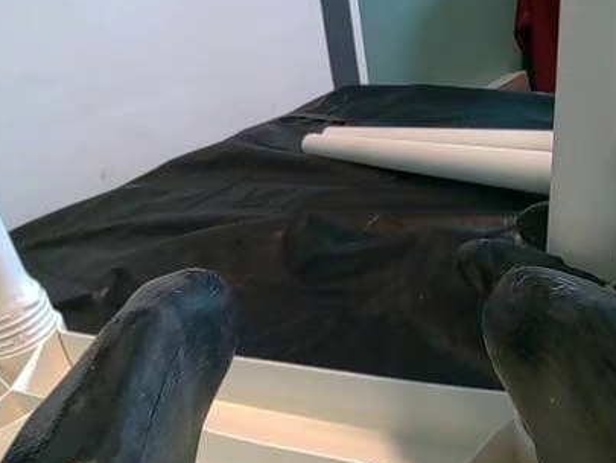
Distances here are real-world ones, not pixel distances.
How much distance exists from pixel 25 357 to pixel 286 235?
8.53 inches

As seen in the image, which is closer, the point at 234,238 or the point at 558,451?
the point at 558,451

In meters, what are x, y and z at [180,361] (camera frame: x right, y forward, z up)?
(-0.016, 0.075, -0.016)

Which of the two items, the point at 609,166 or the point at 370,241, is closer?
the point at 609,166

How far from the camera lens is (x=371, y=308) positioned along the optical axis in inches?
15.14

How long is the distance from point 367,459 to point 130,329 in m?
0.203

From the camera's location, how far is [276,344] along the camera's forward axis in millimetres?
367

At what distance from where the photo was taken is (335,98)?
0.846 meters

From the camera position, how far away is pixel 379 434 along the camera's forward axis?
0.265 metres

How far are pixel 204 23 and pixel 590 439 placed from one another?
814 mm

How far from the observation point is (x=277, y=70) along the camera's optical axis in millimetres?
885

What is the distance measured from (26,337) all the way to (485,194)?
1.208 ft

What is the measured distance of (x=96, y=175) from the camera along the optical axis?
0.723 metres

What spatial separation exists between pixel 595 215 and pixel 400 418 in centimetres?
11.8

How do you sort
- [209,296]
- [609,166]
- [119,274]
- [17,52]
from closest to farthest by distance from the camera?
[209,296], [609,166], [119,274], [17,52]

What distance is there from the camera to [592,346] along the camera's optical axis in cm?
7.2

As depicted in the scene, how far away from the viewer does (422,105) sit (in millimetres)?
806

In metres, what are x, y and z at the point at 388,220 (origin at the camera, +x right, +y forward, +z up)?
(0.064, 0.497, 0.009)

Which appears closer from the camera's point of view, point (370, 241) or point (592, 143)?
point (592, 143)

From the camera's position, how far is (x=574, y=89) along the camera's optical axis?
0.658 ft

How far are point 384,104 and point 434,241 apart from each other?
16.30 inches

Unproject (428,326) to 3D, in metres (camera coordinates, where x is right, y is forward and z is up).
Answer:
(0.069, 0.358, -0.055)

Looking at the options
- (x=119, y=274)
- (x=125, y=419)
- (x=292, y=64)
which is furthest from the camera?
(x=292, y=64)
